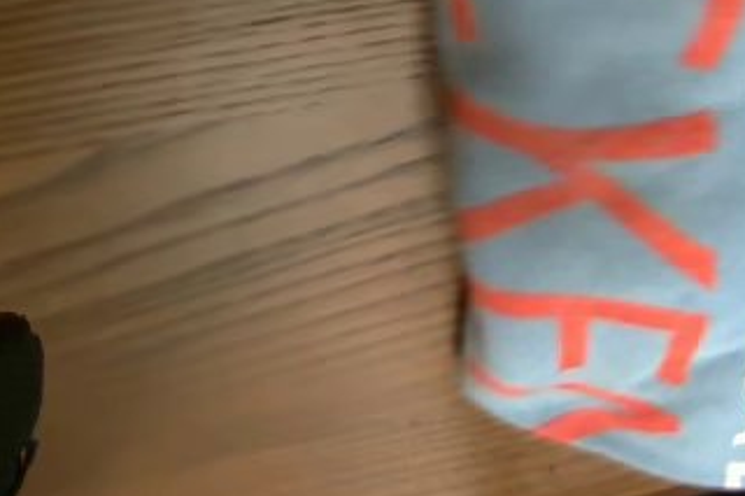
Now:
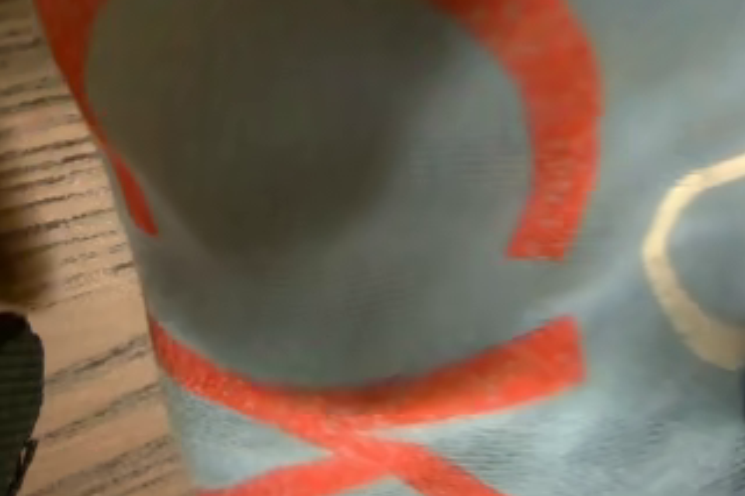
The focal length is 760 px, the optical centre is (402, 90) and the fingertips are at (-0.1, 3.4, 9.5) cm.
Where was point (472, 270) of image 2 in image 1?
[658, 69]
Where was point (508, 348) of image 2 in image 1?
[673, 121]
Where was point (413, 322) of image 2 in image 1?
[619, 97]
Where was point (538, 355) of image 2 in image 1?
[691, 129]
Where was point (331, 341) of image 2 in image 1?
[569, 102]
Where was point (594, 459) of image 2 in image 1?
[717, 201]
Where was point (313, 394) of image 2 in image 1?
[554, 135]
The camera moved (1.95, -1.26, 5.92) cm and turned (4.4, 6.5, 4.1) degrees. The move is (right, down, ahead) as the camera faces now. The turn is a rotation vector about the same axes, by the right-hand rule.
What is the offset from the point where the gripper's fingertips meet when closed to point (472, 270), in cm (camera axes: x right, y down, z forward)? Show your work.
Same point in image 1: (658, 69)
Lens distortion: small
Corrected for the turn = (658, 69) rotated by (-4.4, -6.5, -4.1) degrees = (565, 112)
Parallax in y = 112 - 270 = -158 px
Pixels from centre = 112 - 90 = 22 px
Depth = (focal length * move down - pixels from centre * move ahead) / parallax = (760 * (-1.26) - 22 * 5.92) / (-158) = (-957.6 - 130.24) / (-158) = -1087.84 / (-158) = 6.9 cm
Right of the camera = (x - centre x) * depth / focal length = (472 - 402) * 6.9 / 760 = 0.6 cm
Down from the camera = (y - centre y) * depth / focal length = (270 - 90) * 6.9 / 760 = 1.6 cm
From the fingertips = (right, down, depth) - fingertips = (0.6, 1.6, 6.9) - (-0.1, 3.4, 9.5) = (0.7, -1.8, -2.6) cm
Would the fingertips close on that exact spot? no
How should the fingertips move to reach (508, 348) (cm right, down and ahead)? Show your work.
Same point in image 1: (673, 121)
Lens distortion: small
Corrected for the turn = (673, 121) rotated by (-4.4, -6.5, -4.1) degrees = (584, 162)
Parallax in y = 162 - 348 = -186 px
Pixels from centre = 162 - 90 = 72 px
Depth = (focal length * move down - pixels from centre * move ahead) / parallax = (760 * (-1.26) - 72 * 5.92) / (-186) = (-957.6 - 426.24) / (-186) = -1383.84 / (-186) = 7.4 cm
Right of the camera = (x - centre x) * depth / focal length = (508 - 402) * 7.4 / 760 = 1.0 cm
Down from the camera = (y - centre y) * depth / focal length = (348 - 90) * 7.4 / 760 = 2.5 cm
From the fingertips = (right, down, depth) - fingertips = (1.0, 2.5, 7.4) - (-0.1, 3.4, 9.5) = (1.1, -0.9, -2.1) cm
Would the fingertips close on that exact spot? maybe
